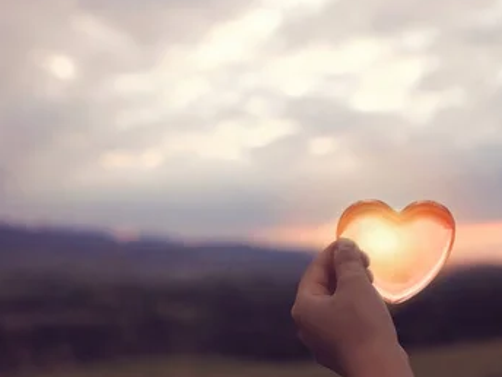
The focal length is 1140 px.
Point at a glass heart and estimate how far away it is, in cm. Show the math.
Position in the image: (400, 244)
Edge pixels: (340, 218), (445, 262)
Span in the image = √((445 − 340)² + (262 − 218)²) = 114 px
True span ≈ 9.5 cm
Distance from the camera = focal length × true span ÷ span in the image = 1140 × 9.5 ÷ 114 = 95.0 cm
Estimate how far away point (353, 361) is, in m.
0.724
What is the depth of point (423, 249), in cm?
96.3
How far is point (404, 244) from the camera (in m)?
0.946
